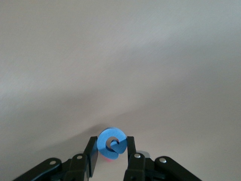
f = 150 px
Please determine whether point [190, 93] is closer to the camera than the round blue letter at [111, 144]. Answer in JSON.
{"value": false}
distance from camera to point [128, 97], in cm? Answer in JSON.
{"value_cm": 19.7}
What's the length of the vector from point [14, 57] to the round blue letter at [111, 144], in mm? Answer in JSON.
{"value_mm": 149}
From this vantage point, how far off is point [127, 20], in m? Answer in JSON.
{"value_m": 0.185}
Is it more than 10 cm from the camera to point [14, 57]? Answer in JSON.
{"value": true}
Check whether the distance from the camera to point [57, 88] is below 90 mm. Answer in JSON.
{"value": false}
